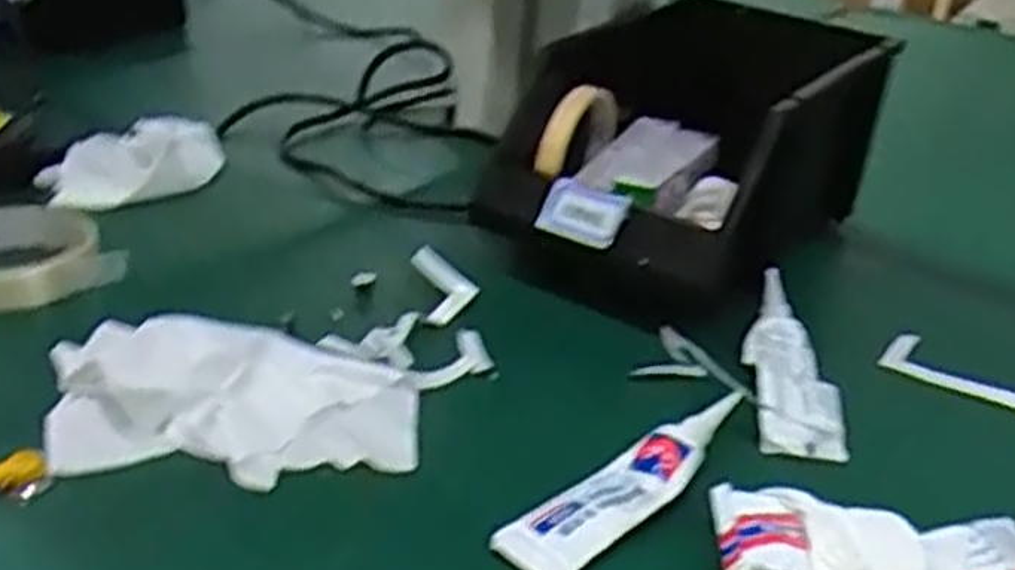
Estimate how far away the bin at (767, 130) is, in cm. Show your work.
Opposite edges: (519, 103), (853, 205)
True size ≈ 21.9 cm
Size in the image = √((853 - 519)² + (205 - 103)²) = 349 px
Focal length ≈ 1130 px
Depth = focal length · true size / size in the image = 1130 · 21.9 / 349 = 70.9 cm
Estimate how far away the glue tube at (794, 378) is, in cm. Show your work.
Opposite edges: (768, 268), (809, 459)
True size ≈ 10.4 cm
Size in the image = √((809 - 768)² + (459 - 268)²) = 195 px
Depth = focal length · true size / size in the image = 1130 · 10.4 / 195 = 60.3 cm
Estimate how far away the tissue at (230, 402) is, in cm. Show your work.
Opposite edges: (58, 390), (419, 416)
True size ≈ 17.2 cm
Size in the image = √((419 - 58)² + (416 - 390)²) = 362 px
Depth = focal length · true size / size in the image = 1130 · 17.2 / 362 = 53.7 cm
